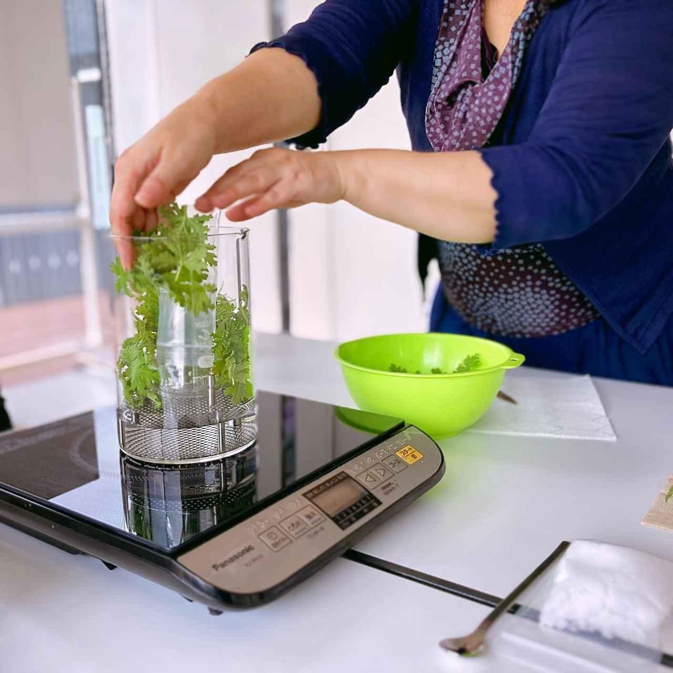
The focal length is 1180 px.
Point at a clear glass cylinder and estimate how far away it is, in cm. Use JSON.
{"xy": [184, 339], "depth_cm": 107.4}
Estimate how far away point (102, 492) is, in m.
1.04
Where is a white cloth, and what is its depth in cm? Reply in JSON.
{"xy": [548, 410], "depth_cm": 136.0}
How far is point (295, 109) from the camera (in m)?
1.26
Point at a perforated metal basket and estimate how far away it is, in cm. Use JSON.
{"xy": [190, 429], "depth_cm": 108.8}
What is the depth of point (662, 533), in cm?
105.7
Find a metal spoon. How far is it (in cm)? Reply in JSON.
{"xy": [499, 610], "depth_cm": 91.2}
